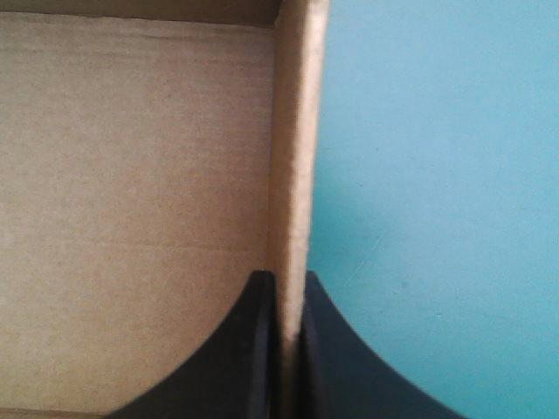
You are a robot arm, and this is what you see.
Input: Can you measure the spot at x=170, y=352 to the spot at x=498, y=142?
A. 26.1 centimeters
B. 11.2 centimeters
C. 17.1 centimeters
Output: C. 17.1 centimeters
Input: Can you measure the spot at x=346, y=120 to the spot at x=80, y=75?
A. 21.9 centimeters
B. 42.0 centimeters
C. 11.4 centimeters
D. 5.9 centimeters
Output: C. 11.4 centimeters
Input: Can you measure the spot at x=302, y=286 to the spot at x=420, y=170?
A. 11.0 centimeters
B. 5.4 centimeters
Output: A. 11.0 centimeters
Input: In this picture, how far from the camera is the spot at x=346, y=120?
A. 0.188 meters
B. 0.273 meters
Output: A. 0.188 meters
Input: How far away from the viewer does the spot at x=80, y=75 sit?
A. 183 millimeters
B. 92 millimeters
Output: A. 183 millimeters
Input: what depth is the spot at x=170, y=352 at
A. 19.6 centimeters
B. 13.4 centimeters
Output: A. 19.6 centimeters
